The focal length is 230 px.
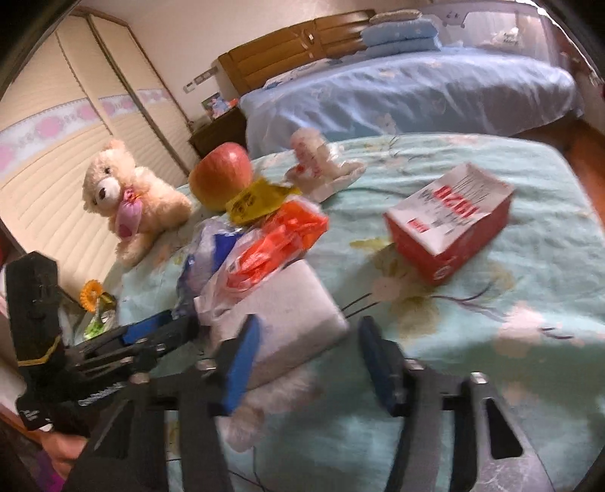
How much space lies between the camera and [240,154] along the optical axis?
25.1cm

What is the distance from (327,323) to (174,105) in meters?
2.278

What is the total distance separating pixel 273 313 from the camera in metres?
0.119

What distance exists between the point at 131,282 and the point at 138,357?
10.52 inches

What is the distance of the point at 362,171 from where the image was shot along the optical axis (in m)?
0.185

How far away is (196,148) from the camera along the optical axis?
5.191 feet

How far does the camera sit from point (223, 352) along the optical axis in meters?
0.084

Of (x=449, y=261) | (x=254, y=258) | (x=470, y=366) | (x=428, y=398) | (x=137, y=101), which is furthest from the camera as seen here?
(x=137, y=101)

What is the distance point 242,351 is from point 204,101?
2.100 metres

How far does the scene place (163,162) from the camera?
3.531 feet

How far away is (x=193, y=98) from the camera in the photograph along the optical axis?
59.89 inches

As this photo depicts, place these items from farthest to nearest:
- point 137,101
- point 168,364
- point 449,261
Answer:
point 137,101
point 168,364
point 449,261

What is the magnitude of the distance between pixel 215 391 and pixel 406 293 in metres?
0.106

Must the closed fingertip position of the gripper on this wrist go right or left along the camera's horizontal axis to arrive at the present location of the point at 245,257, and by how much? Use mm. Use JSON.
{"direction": "left", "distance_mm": 38}

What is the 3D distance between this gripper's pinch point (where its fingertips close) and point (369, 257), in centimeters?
5.7

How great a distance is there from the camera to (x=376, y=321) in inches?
4.68

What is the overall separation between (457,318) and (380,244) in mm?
71

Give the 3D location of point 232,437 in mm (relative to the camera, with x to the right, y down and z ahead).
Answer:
(-44, 103, 103)

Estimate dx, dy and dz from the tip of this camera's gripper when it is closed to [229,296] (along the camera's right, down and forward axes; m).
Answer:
(-0.048, -0.015, 0.004)

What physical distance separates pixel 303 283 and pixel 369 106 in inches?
14.10

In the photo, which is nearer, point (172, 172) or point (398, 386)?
point (398, 386)

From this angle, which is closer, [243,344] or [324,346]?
[243,344]

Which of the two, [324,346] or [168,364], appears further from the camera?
[168,364]

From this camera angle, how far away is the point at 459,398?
0.057 m

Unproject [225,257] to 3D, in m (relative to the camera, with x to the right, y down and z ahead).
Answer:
(-0.053, -0.002, 0.143)

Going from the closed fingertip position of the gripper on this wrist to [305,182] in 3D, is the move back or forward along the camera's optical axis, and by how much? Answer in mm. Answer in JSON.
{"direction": "forward", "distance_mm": 49}

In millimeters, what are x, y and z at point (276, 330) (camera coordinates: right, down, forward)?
(-16, 35, 113)
